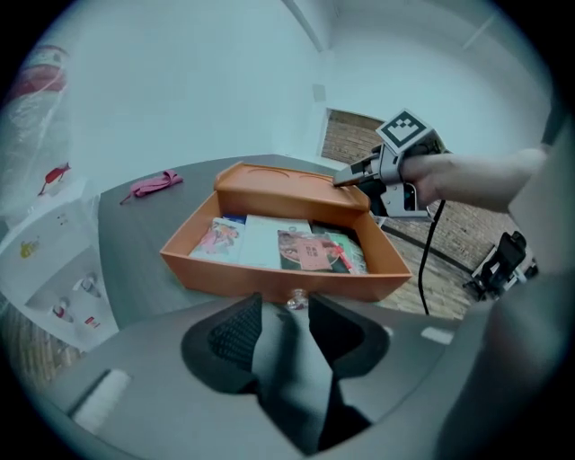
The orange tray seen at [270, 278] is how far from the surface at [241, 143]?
I get 0.90 m.

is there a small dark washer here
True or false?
false

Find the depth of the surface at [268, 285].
Maybe 0.11 m.

